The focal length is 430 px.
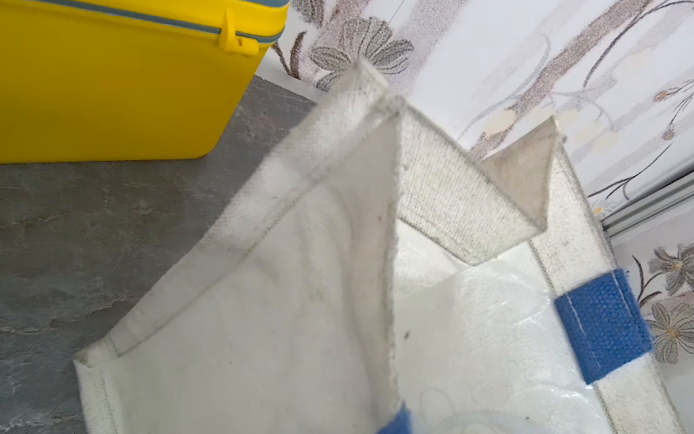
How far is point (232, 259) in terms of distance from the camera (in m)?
0.156

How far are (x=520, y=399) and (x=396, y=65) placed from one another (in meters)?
0.363

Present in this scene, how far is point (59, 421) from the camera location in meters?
0.231

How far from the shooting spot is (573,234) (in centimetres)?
18.0

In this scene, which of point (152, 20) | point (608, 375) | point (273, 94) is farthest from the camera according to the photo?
point (273, 94)

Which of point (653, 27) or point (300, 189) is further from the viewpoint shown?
point (653, 27)

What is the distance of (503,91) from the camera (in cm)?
51.1

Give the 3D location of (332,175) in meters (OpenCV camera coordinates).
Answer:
(-0.003, -0.010, 0.119)

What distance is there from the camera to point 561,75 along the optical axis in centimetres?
50.1

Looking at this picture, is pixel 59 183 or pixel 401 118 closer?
pixel 401 118

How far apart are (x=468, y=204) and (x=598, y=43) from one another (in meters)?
0.425

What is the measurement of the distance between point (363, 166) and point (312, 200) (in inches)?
0.81

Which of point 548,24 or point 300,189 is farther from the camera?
point 548,24

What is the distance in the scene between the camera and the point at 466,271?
19.2 cm

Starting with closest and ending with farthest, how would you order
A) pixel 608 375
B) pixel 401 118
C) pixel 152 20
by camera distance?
1. pixel 401 118
2. pixel 608 375
3. pixel 152 20

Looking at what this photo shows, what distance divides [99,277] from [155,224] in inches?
1.71

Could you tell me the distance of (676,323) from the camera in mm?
648

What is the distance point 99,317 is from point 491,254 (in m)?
0.216

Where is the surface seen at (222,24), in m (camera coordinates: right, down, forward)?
(-0.056, -0.085, 0.227)

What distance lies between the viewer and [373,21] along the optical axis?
0.422 metres

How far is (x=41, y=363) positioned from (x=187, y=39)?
16.8 centimetres

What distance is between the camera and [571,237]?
0.590 feet

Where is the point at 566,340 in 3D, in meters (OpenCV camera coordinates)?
(0.104, 0.054, 0.184)
